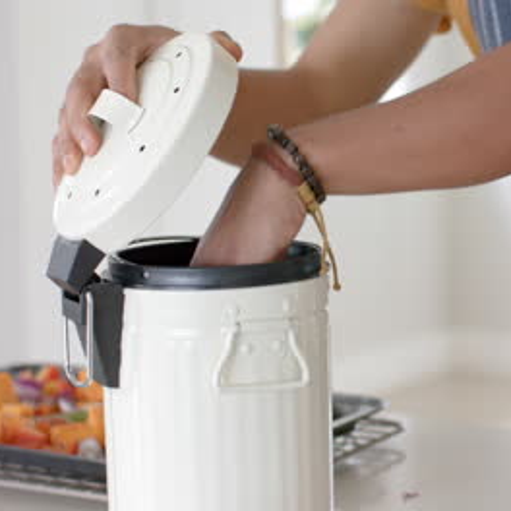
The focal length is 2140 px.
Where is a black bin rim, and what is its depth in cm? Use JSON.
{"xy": [186, 277], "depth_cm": 151.7}
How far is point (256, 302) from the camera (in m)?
1.523
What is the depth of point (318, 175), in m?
1.636
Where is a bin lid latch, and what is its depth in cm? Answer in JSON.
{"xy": [90, 310], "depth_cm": 155.3}
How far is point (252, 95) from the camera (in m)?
2.091
